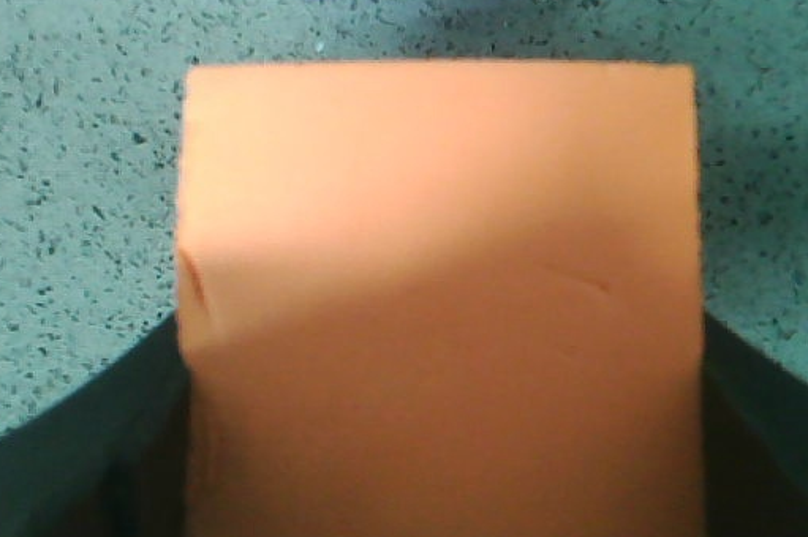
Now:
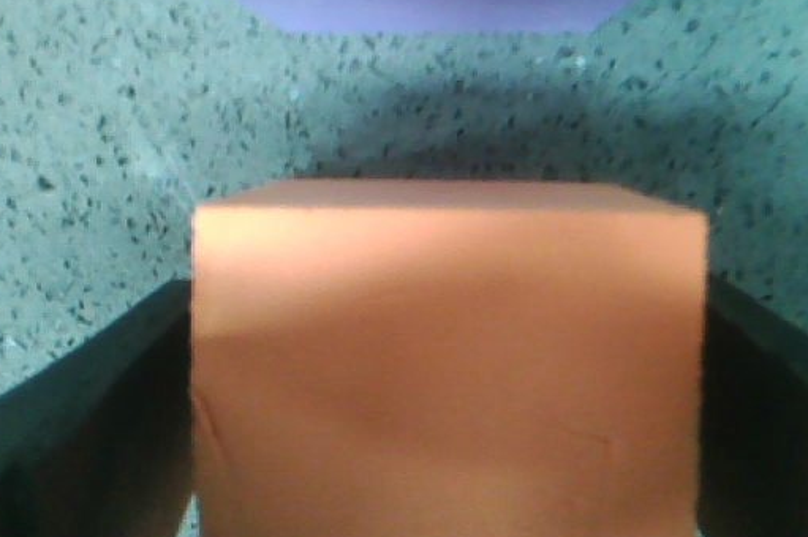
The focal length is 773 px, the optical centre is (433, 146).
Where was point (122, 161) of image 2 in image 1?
hidden
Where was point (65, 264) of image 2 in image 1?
[161, 198]
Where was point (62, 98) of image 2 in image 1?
[144, 71]
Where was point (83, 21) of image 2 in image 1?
[152, 10]
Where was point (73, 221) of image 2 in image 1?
[163, 165]
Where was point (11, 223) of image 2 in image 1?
[117, 171]
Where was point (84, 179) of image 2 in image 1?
[168, 131]
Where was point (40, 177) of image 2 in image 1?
[134, 134]
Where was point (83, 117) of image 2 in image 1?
[161, 84]
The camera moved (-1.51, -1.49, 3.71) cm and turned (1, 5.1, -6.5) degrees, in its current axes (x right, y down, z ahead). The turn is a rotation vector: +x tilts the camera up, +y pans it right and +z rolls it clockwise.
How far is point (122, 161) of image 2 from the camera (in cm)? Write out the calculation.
In image 1: hidden, so can't triangulate
Depth ≈ 15.4 cm
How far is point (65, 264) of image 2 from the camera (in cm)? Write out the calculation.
In image 1: (161, 198)
Lens distortion: small
With the camera's turn undone = (161, 198) rotated by (-1, -5.1, 6.5) degrees = (76, 177)
Parallax in y = 177 - 264 = -87 px
Pixels from centre = 177 - 146 = 31 px
Depth = (focal length × move down - pixels from centre × move ahead) / parallax = (773 × (-1.49) - 31 × 3.71) / (-87) = (-1151.77 - 115.01) / (-87) = -1266.78 / (-87) = 14.6 cm
